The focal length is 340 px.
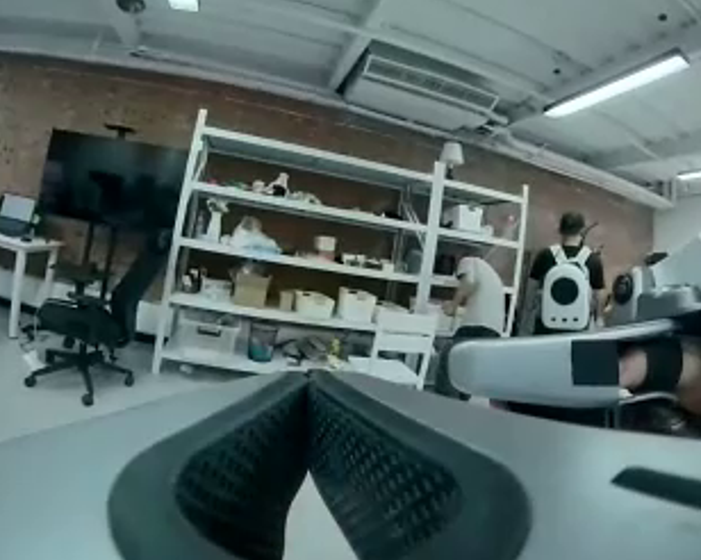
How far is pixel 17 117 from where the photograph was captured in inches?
81.86

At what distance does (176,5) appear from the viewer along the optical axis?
1.513m

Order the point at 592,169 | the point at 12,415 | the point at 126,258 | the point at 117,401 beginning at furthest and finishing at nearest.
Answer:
the point at 592,169
the point at 126,258
the point at 117,401
the point at 12,415

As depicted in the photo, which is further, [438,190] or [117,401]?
[438,190]

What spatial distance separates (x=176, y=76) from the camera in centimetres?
255.7

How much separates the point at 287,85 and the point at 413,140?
142.1 centimetres

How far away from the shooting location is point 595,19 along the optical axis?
171.2cm

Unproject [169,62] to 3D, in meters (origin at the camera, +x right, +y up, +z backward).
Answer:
(-1.671, 1.974, -2.461)

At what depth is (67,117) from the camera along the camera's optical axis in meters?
2.269

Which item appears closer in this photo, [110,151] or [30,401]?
[30,401]

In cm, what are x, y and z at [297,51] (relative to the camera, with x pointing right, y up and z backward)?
(-44.7, 206.3, -261.9)

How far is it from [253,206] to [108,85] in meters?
1.865

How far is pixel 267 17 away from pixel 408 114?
165.2cm

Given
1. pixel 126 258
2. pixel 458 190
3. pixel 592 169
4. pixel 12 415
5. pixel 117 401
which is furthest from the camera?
pixel 592 169

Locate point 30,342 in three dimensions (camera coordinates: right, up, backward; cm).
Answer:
(-233.3, -61.6, -197.4)

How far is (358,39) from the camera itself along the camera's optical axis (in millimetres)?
2155

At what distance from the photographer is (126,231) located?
231.2cm

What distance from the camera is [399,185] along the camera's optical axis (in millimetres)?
3286

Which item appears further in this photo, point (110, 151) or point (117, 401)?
point (110, 151)

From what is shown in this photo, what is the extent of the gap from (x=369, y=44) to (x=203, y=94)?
161.4cm

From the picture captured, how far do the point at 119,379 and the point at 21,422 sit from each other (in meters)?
0.798

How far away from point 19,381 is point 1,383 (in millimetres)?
116

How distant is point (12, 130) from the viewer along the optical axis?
6.856 ft
